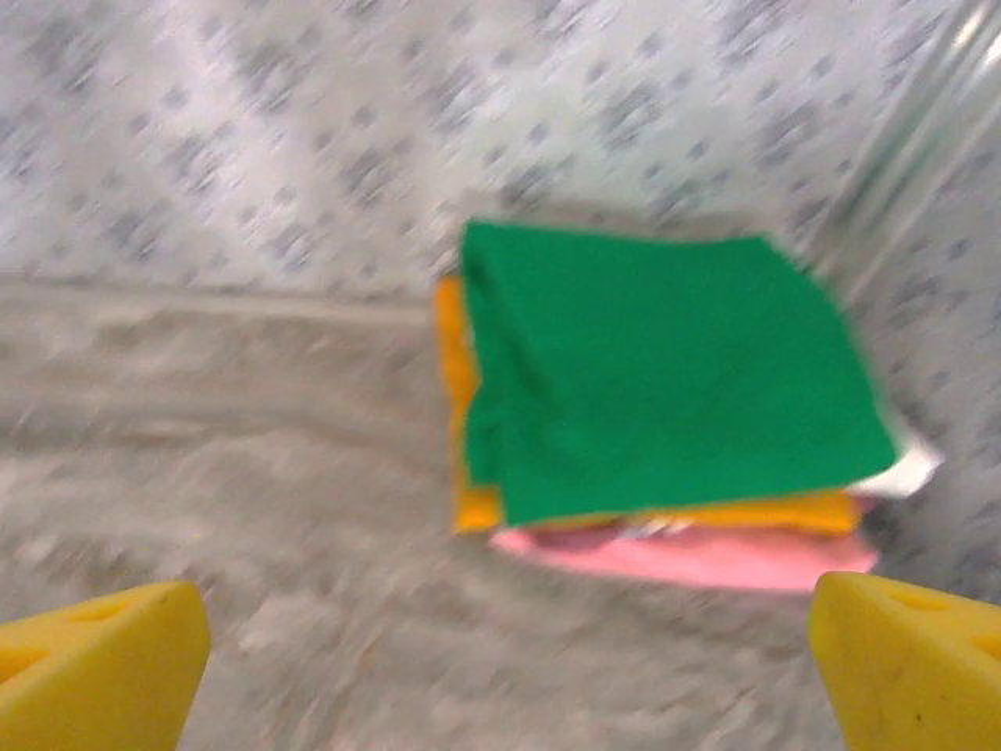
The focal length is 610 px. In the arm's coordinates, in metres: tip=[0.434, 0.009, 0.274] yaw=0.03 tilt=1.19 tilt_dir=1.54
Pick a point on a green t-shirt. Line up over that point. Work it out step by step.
Green t-shirt: pixel (657, 368)
Spot straight below the gripper: below the image
Error right in the image ≈ 0.108 m
Error up in the image ≈ 0.201 m
Image right, in the arm's axes = (cos(yaw), sin(yaw)) = (cos(0.03), sin(0.03)) = (1.000, 0.030)
Image up, in the arm's axes = (-sin(yaw), cos(yaw)) = (-0.030, 1.000)
Move = error right * image right + error up * image up = 0.108 * (1.000, 0.030) + 0.201 * (-0.030, 1.000) = (0.102, 0.204) m
Target = tip + move = (0.434, 0.009) + (0.102, 0.204) = (0.536, 0.213) m
Length of the move = sqrt(0.102^2 + 0.204^2) = 0.228 m
Lined up already (within 0.02 m)? 0.228 >= 0.02, so no
